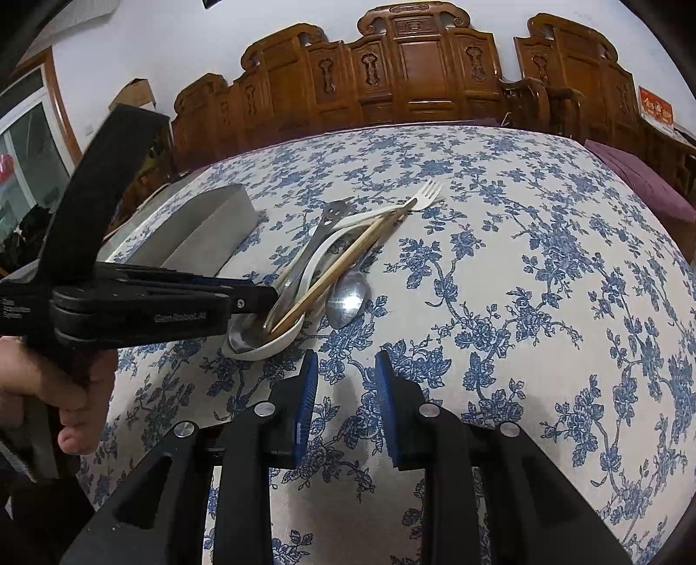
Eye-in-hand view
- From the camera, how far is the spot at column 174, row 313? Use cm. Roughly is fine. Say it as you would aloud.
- nine centimetres
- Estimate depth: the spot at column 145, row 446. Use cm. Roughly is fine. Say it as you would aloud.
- fourteen centimetres
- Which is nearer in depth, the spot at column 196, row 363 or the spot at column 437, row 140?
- the spot at column 196, row 363
